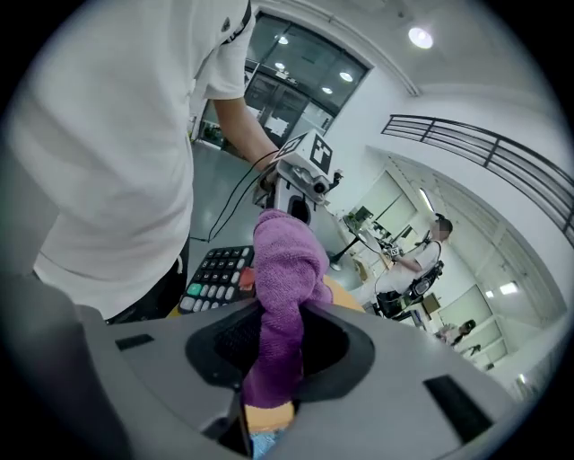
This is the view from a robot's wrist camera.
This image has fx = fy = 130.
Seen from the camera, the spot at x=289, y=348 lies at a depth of 9 centimetres.
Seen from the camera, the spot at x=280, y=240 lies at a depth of 10 centimetres.
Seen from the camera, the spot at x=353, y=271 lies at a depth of 242 centimetres.
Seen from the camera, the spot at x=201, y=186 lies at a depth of 210 centimetres.
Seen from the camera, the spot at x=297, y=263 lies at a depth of 10 centimetres.
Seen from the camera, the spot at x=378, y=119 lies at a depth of 268 centimetres.
